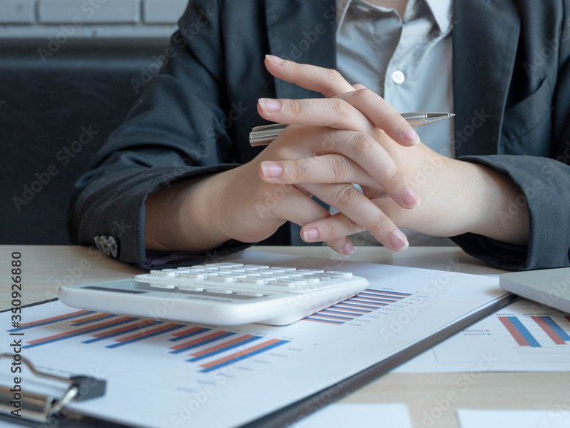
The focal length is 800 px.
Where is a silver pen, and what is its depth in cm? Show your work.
Position in the image: (277, 128)
Endpoints: (248, 136), (454, 115)
Apparent size = sqrt((454 - 248)^2 + (136 - 115)^2) = 207 px
Physical size: about 15.5 cm
Distance = focal length * physical size / apparent size = 800 * 15.5 / 207 = 59.9 cm
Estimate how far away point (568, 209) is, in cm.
59.6
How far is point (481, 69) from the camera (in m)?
0.803
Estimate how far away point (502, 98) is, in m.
0.789
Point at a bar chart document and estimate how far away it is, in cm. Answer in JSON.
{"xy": [542, 345], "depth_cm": 41.8}
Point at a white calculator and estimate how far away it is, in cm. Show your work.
Position in the image: (220, 293)
Endpoints: (58, 297), (367, 284)
Apparent size = sqrt((367 - 58)^2 + (297 - 284)^2) = 309 px
Physical size: about 16.6 cm
Distance = focal length * physical size / apparent size = 800 * 16.6 / 309 = 43.0 cm
